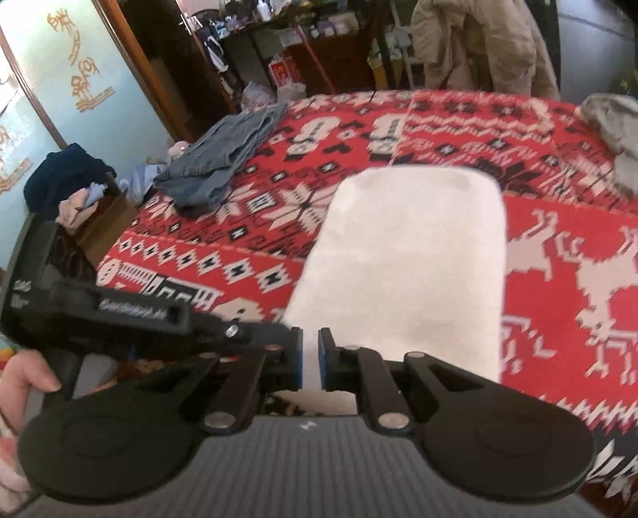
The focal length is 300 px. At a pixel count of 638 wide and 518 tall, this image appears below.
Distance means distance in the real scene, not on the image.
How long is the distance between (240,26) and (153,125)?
0.97m

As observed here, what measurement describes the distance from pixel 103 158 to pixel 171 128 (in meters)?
0.52

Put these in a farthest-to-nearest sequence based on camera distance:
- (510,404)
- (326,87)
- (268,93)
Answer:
(268,93) > (326,87) > (510,404)

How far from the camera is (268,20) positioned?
1429 millimetres

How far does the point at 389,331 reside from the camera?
167 millimetres

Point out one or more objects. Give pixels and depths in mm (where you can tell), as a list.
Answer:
- tan coat (479, 44): 710 mm
- crumpled grey garment (614, 120)
- cream cloth (411, 259): 188 mm
- red patterned cover (399, 132): 382 mm

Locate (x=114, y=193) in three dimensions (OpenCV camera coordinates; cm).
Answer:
(-87.8, -31.6, 112.2)

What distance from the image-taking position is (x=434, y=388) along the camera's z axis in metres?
0.06

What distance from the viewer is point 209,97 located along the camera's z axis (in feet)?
6.42

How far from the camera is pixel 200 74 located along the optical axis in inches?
70.46

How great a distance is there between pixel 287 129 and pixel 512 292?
44.8 cm

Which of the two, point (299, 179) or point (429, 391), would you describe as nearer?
point (429, 391)

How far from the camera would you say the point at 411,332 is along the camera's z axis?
6.37 inches

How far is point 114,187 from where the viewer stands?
1.11 metres

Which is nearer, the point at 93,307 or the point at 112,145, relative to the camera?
the point at 93,307

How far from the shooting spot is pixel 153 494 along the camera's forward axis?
1.22 inches

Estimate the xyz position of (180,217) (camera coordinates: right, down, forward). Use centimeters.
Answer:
(-18.9, -6.8, 41.4)

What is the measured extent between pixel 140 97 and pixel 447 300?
6.390 ft
